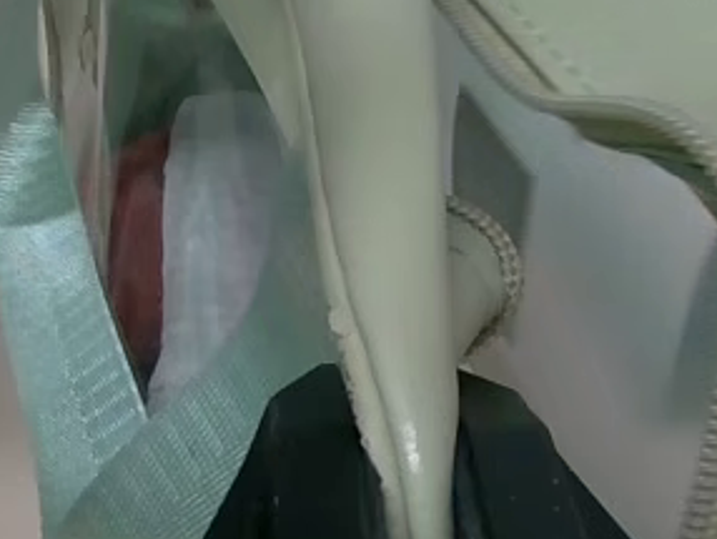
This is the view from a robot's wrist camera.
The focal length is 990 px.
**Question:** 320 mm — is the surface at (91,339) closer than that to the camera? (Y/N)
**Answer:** Y

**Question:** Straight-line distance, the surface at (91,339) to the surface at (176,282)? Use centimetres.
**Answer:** 1.6 cm

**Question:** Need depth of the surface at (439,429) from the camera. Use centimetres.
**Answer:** 7.2 cm

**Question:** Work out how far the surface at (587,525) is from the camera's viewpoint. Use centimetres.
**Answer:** 6.8 cm

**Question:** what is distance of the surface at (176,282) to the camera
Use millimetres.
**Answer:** 159 mm

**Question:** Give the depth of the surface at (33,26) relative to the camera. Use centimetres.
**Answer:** 18.5 cm

